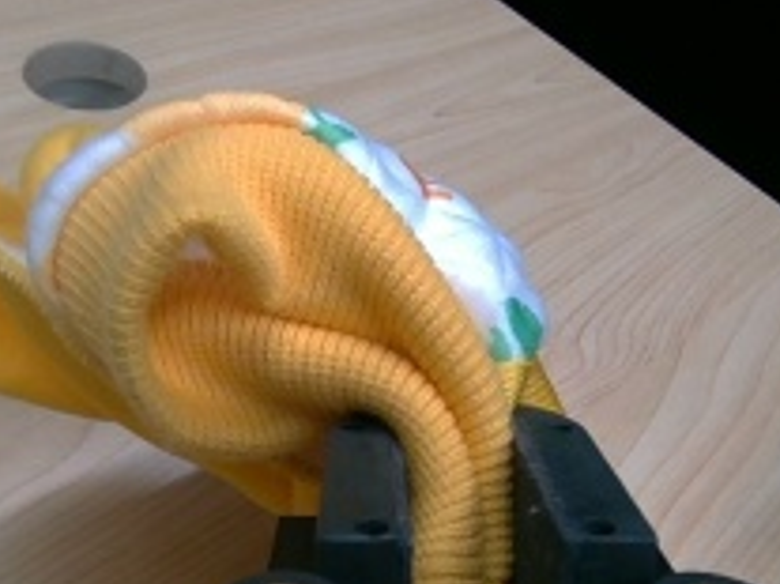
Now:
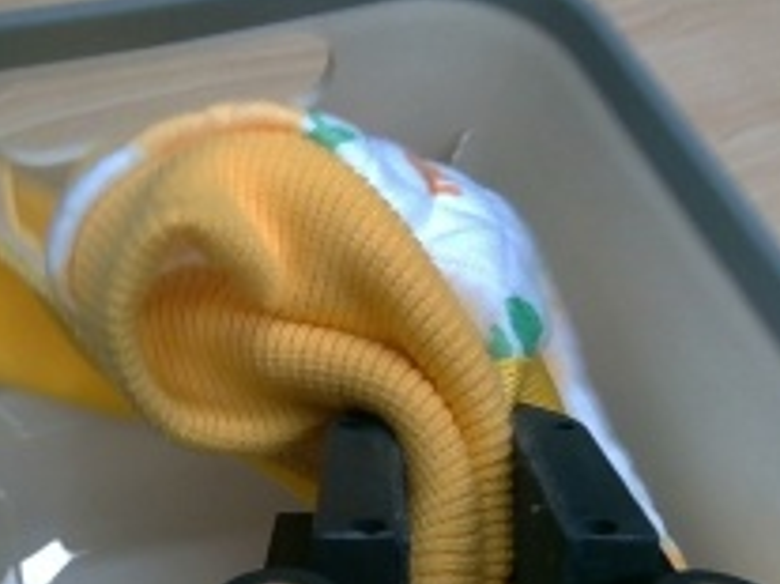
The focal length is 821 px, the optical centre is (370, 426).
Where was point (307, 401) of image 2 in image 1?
moved
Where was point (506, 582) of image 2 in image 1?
moved
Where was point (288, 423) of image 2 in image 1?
moved
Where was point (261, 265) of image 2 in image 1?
moved
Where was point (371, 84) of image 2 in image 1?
out of view
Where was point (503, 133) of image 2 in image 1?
out of view
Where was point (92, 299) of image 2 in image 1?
moved
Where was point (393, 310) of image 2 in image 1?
moved
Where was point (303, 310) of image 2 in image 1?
moved
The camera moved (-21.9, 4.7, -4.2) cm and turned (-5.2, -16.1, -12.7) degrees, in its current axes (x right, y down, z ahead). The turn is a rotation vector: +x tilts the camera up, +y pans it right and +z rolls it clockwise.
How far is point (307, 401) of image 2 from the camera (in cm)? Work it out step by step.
Match in image 1: it moved, so can't triangulate
Depth by eye ≈ 10.4 cm
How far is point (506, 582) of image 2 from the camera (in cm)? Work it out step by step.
Match in image 1: it moved, so can't triangulate
Depth by eye ≈ 9.8 cm
